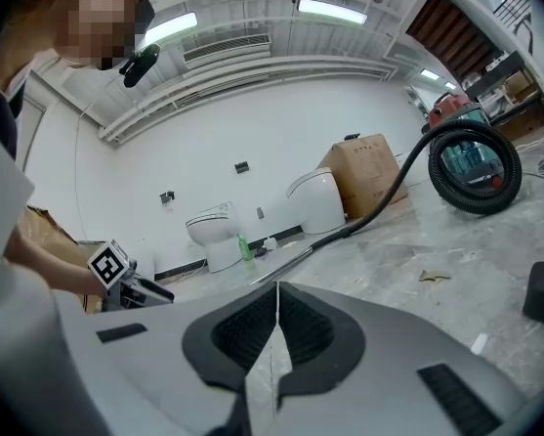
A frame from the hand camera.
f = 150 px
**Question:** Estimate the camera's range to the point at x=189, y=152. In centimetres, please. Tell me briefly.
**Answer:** Its depth is about 189 cm.

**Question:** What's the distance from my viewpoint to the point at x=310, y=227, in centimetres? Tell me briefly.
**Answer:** Roughly 127 cm from the viewpoint.

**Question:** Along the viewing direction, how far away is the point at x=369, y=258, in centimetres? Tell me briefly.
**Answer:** 37 cm, roughly.

